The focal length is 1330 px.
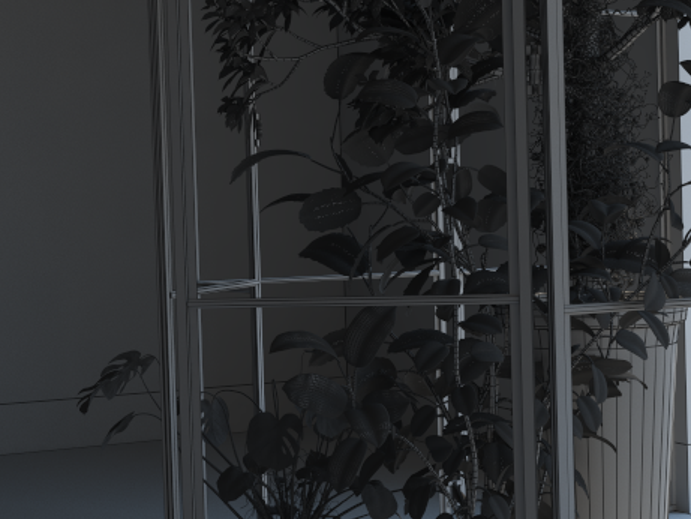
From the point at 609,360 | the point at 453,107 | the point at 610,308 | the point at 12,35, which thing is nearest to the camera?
the point at 610,308

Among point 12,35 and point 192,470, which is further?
point 12,35

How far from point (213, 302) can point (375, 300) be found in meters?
0.39

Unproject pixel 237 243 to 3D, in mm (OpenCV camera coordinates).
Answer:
(-720, -105, 8837)

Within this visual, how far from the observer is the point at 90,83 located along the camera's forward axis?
8398 mm

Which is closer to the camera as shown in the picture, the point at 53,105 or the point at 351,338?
the point at 351,338

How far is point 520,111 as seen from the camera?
2.89 m

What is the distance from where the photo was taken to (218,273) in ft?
28.8

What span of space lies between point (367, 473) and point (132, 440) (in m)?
5.41

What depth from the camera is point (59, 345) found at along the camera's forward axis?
8.32 meters

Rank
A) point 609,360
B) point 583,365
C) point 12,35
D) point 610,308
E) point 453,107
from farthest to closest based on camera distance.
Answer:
point 12,35, point 453,107, point 583,365, point 609,360, point 610,308

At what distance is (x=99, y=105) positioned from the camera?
843 cm

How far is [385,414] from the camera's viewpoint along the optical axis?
296 centimetres

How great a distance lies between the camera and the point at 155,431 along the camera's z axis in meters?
8.60

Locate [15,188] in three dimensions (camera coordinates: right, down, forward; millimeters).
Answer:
(-2047, -441, 8198)

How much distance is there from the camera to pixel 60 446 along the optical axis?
8330mm

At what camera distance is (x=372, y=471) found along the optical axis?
3.33 meters

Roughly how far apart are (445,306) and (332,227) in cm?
100

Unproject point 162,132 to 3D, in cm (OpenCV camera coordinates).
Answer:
(-49, -34, 355)

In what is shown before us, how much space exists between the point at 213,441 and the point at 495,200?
1229 millimetres

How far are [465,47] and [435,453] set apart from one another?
1.00 metres

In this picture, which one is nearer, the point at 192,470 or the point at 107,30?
the point at 192,470

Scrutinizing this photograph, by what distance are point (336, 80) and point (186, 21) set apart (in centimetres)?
94
